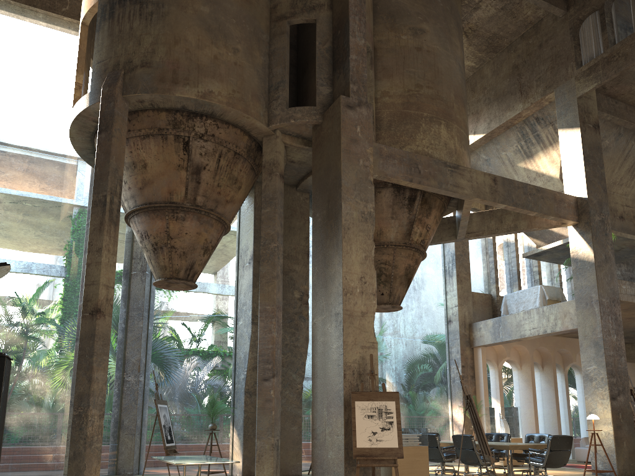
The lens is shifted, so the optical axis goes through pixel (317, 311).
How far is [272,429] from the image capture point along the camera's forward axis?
9003 millimetres

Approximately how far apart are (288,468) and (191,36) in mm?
8442

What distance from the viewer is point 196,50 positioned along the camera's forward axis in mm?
9147

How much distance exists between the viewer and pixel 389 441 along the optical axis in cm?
756

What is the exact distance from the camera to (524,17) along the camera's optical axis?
14.3 meters

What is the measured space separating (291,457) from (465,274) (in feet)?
27.2

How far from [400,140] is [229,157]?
3523 millimetres

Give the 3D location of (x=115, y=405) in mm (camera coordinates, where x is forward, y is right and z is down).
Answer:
(37021, -13754, 6347)

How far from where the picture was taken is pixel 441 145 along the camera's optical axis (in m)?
11.3

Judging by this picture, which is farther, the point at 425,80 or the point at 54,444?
the point at 54,444

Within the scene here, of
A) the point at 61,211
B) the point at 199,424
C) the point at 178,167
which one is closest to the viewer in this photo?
the point at 178,167

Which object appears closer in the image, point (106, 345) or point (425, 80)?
point (106, 345)

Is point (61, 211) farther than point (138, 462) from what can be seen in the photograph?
Yes

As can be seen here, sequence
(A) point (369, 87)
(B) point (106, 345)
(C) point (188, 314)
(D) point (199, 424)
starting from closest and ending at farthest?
(B) point (106, 345) → (A) point (369, 87) → (D) point (199, 424) → (C) point (188, 314)

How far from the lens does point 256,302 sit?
455 inches

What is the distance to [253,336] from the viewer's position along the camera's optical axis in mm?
11411

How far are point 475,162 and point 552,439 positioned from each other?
10140 millimetres

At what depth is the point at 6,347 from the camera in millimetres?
37178

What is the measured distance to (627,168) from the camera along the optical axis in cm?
1595

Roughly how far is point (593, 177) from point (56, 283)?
175 feet

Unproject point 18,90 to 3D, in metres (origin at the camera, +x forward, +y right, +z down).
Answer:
(24.72, -13.55, -10.03)

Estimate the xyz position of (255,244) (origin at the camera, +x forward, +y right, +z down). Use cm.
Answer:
(1180, -134, -146)

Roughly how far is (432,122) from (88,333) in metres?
7.87
